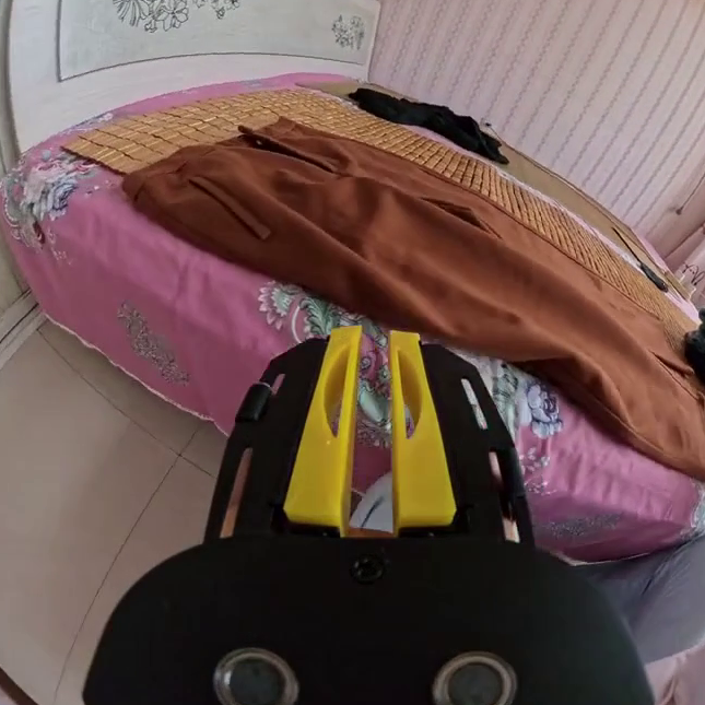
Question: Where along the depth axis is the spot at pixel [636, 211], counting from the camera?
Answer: 132.2 centimetres.

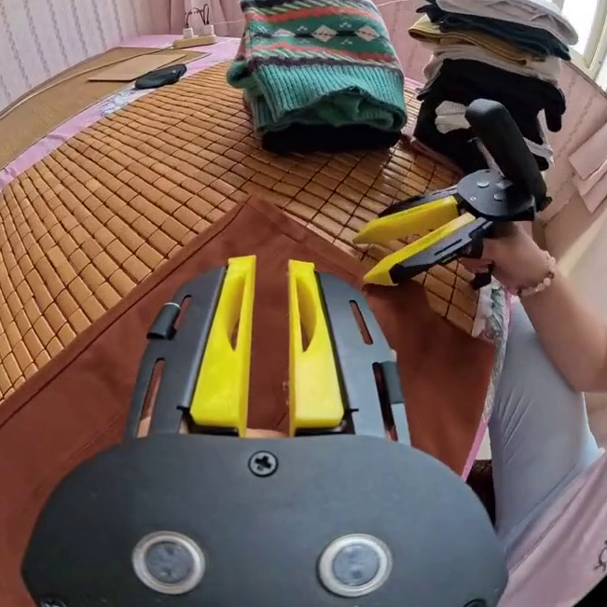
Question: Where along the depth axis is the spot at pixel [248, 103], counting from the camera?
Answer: 44.4 centimetres.

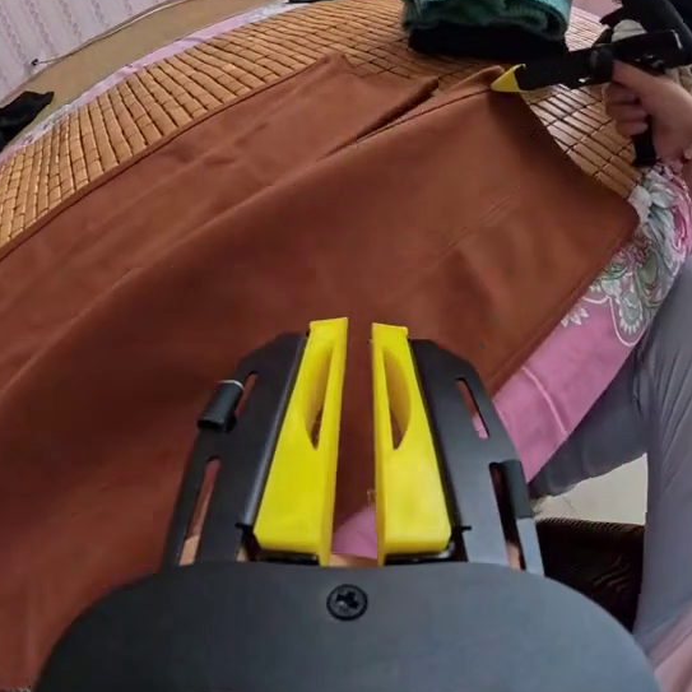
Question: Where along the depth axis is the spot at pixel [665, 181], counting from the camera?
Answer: 28.3 centimetres.

